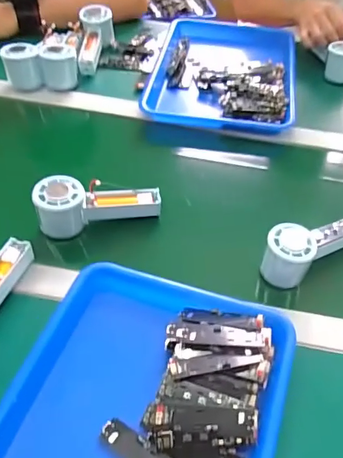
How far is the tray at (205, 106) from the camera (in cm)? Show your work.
Opposite edges: (139, 99), (295, 99)
Physical size ≈ 28.9 cm
Size in the image = 295 − 139 = 156 px
Focal length ≈ 430 px
Depth = focal length × physical size / size in the image = 430 × 28.9 / 156 = 79.7 cm
